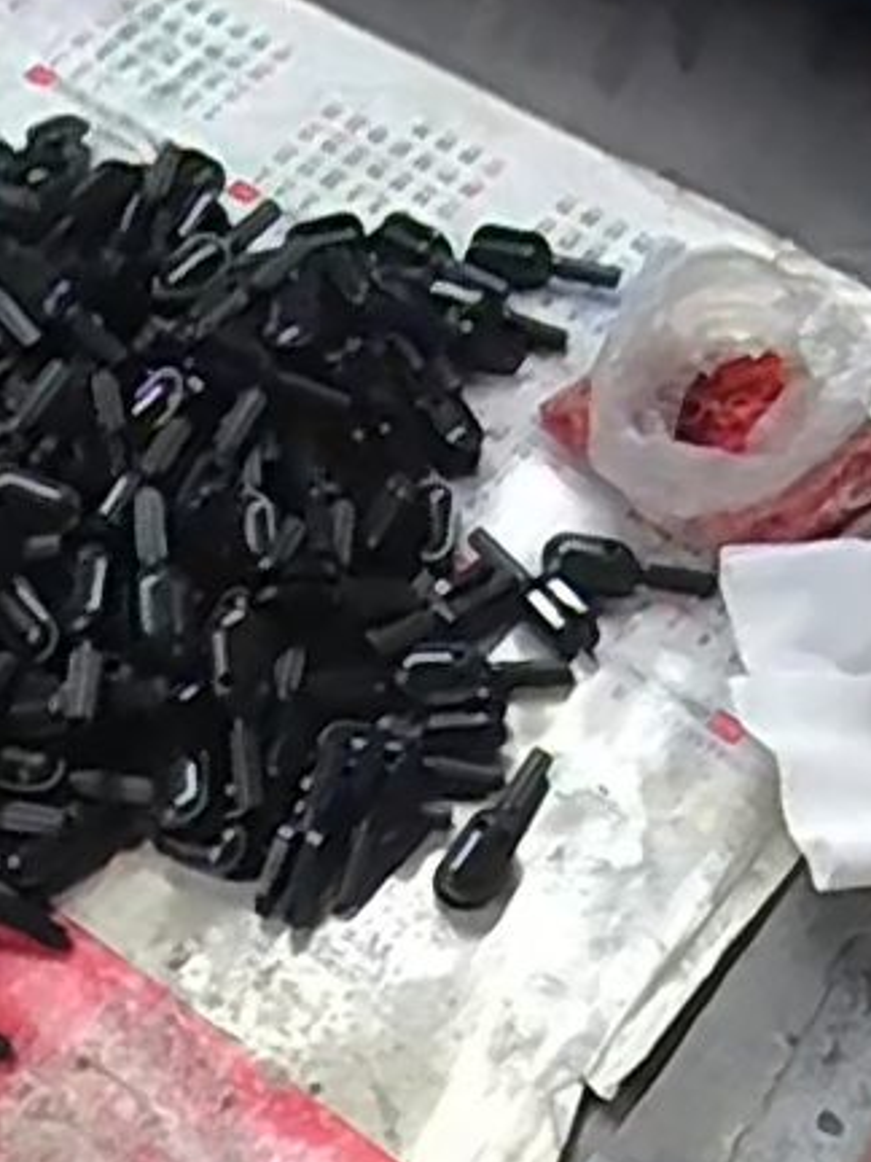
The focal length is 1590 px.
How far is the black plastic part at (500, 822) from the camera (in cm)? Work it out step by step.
Edge pixels: (538, 747), (450, 913)
Physical size ~ 4.3 cm
Apparent size = sqrt((538 - 450)**2 + (913 - 747)**2) = 188 px
Depth = focal length * physical size / apparent size = 1590 * 4.3 / 188 = 36.4 cm
